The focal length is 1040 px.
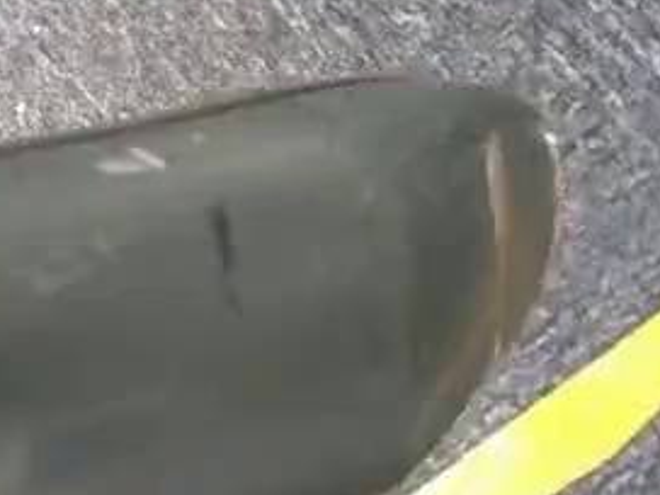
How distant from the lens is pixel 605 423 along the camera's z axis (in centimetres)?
59.9

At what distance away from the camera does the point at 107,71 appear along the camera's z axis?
29.14 inches

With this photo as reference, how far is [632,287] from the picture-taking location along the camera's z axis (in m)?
0.601

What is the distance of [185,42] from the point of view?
0.717m

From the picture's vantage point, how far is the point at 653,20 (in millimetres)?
608

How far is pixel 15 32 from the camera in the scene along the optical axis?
0.777 meters

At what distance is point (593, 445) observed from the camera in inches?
23.63

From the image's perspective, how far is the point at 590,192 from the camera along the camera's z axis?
612mm

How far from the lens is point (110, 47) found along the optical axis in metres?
0.741
